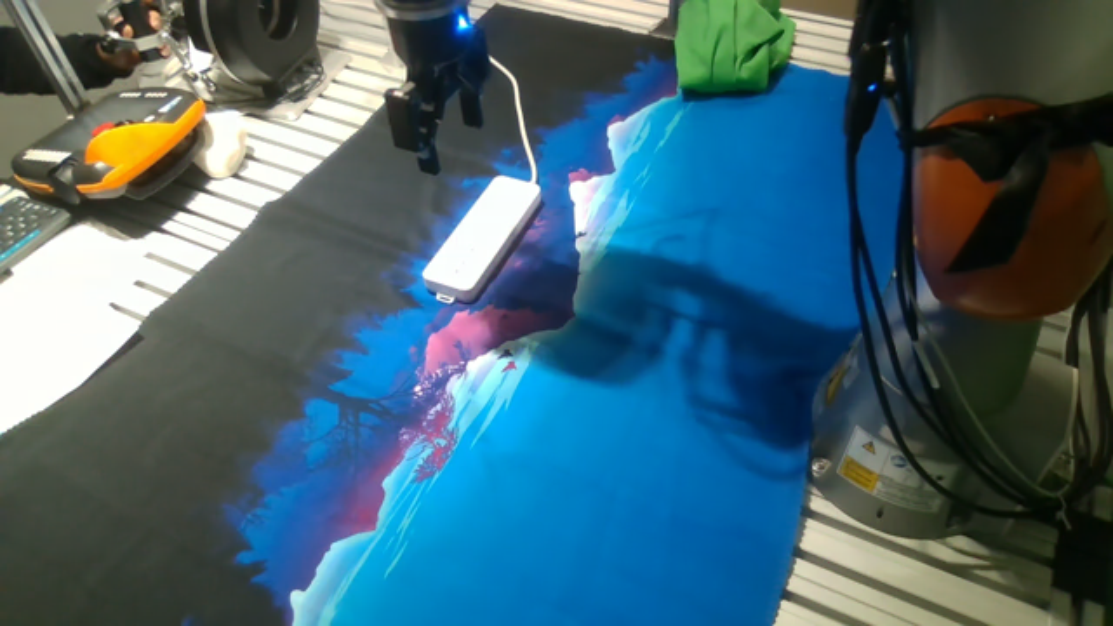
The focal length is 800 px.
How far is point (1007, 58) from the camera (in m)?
0.448
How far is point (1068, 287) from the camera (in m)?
0.476
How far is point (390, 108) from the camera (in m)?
0.727
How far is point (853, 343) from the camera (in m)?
0.730
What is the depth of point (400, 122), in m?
0.732
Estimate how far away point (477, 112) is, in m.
0.837
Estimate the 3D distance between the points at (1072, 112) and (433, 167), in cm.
53.7
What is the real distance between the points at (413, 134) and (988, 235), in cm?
48.3
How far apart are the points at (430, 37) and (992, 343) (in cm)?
50.3
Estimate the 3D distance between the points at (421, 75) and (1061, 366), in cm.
59.8
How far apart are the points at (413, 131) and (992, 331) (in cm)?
50.0
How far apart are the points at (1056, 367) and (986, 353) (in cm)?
16.6
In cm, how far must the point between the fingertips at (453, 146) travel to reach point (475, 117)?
4.3
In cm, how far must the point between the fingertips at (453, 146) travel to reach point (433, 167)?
4.8
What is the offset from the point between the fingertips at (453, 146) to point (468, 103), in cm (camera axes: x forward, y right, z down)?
0.5, 1.6, -4.6
